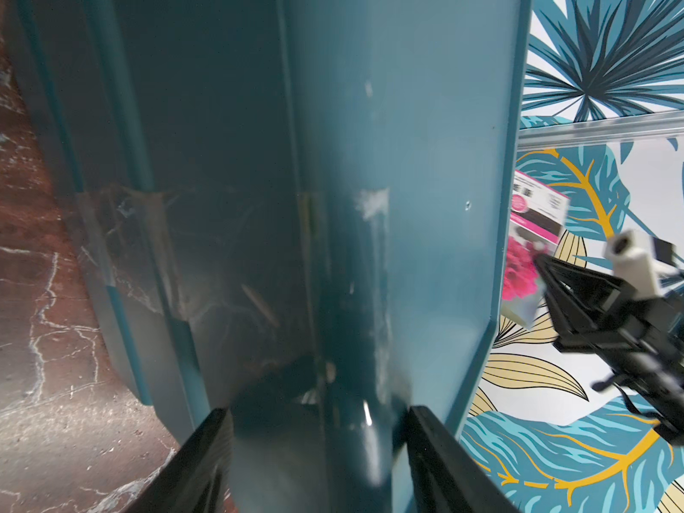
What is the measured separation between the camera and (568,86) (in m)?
0.562

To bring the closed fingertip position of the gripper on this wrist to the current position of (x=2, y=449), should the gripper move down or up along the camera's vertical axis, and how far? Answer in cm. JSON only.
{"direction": "down", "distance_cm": 6.4}

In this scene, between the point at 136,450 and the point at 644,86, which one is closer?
the point at 136,450

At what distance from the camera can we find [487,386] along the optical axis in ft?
2.176

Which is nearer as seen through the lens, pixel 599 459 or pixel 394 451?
pixel 394 451

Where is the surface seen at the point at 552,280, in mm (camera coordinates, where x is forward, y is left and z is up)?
(347, -235, -25)

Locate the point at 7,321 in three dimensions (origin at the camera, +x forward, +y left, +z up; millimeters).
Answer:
(157, 205, -37)

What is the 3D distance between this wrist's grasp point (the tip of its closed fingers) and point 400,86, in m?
0.092

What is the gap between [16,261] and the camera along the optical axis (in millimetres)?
157

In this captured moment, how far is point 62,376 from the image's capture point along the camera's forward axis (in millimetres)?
182

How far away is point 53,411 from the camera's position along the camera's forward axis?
18.0 cm

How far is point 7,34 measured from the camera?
12.9 centimetres

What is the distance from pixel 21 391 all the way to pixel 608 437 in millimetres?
813

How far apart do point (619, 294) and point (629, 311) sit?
0.058ft

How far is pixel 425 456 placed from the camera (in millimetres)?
85

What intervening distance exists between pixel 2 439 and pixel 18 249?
0.370ft

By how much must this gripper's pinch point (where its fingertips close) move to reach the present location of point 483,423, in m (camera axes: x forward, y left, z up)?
(0.560, -0.312, -0.288)

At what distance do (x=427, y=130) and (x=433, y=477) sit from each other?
0.085 meters

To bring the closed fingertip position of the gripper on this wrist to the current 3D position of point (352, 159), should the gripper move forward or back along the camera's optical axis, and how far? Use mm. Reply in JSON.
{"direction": "back", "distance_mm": 44}

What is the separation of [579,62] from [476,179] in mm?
587

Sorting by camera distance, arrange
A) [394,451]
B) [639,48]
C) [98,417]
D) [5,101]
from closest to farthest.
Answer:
1. [394,451]
2. [5,101]
3. [98,417]
4. [639,48]

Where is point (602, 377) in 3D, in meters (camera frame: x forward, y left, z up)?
(0.577, -0.477, -0.209)

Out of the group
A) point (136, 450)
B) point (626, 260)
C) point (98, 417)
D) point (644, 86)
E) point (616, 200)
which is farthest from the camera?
point (616, 200)

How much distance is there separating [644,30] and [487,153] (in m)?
0.550

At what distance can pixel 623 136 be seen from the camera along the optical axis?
24.48 inches

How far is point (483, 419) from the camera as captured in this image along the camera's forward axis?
65.5 centimetres

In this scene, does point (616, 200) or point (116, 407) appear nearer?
point (116, 407)
